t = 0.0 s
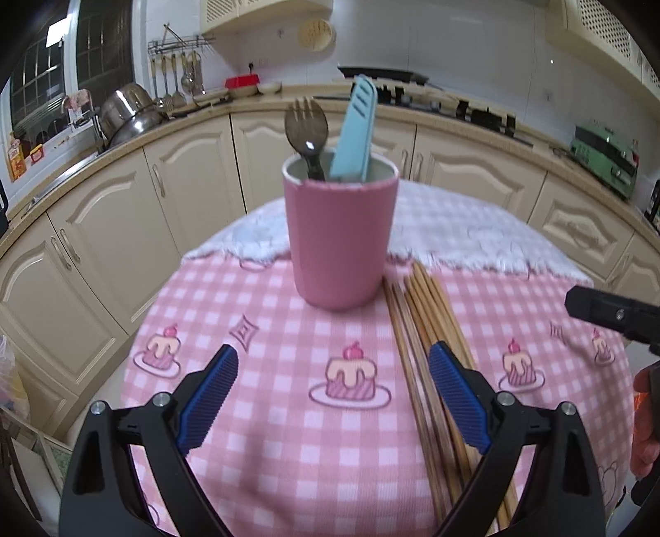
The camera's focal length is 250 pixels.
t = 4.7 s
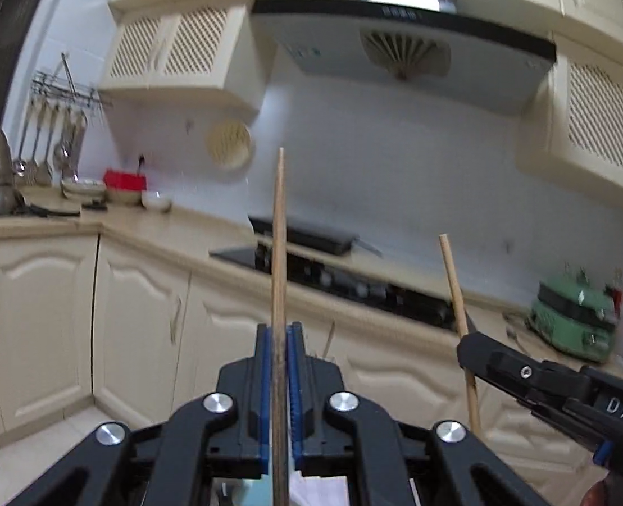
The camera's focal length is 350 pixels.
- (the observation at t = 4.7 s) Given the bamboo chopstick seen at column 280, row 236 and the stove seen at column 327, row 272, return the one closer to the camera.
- The bamboo chopstick.
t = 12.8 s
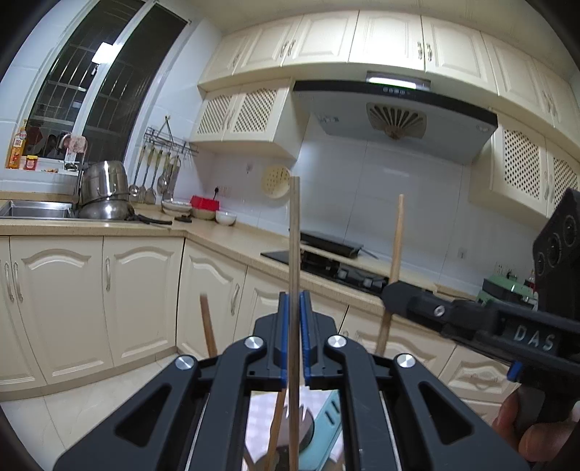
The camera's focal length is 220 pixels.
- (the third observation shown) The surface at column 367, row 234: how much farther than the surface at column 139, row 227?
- 0.43 metres.
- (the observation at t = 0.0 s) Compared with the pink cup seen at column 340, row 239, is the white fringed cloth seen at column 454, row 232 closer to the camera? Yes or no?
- No.
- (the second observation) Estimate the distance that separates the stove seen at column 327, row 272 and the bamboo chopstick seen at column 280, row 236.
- 0.78 metres.
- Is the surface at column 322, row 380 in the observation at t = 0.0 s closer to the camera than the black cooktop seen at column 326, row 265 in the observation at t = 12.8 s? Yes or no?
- Yes.
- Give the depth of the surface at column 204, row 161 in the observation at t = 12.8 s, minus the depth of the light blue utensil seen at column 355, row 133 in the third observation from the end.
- 1.43 metres.
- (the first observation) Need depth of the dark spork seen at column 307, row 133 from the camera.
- 0.17 metres.
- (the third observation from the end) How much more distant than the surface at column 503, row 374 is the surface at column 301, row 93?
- 1.06 metres.
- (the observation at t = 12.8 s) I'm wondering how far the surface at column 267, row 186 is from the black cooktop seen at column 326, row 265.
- 0.79 metres.
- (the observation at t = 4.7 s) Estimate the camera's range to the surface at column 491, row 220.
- 1.18 metres.
